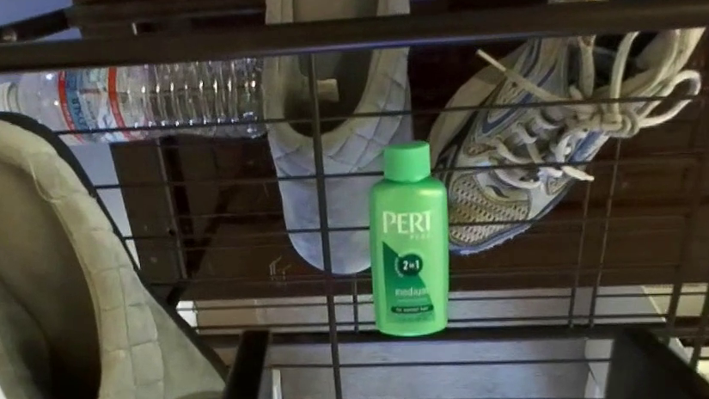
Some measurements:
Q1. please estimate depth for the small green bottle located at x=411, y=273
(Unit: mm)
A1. 314 millimeters

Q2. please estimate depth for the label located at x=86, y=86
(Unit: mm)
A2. 419 millimeters

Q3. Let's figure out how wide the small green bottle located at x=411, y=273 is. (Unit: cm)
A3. 3.8 centimeters

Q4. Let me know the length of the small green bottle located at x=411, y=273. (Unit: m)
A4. 0.099 meters

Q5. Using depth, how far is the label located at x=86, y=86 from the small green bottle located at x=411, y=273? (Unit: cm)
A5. 25.9 centimeters

